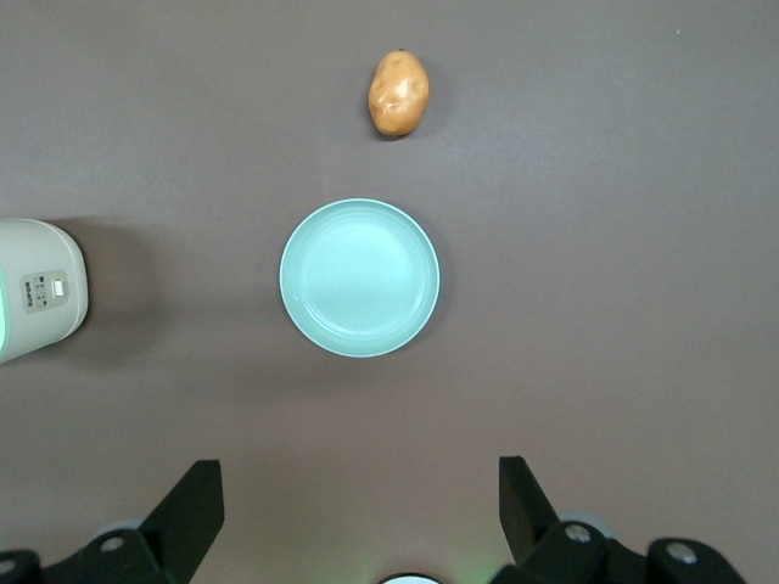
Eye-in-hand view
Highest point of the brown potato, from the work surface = 5.5 centimeters
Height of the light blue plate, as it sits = 2.3 centimeters
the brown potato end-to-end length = 9.1 centimeters
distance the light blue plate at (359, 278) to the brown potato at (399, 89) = 22.5 centimeters
